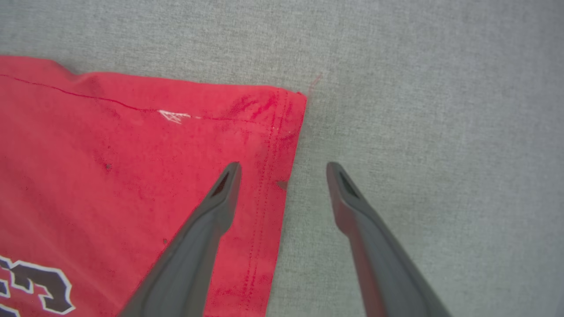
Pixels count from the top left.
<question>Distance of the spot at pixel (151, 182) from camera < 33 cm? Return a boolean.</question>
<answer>True</answer>
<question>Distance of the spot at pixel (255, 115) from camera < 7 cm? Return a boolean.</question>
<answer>False</answer>
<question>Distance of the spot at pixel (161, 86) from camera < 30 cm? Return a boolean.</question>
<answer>True</answer>
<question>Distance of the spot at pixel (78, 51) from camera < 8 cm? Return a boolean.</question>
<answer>False</answer>
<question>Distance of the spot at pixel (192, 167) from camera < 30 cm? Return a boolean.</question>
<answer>True</answer>
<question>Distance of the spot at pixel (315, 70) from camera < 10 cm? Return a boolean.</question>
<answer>False</answer>
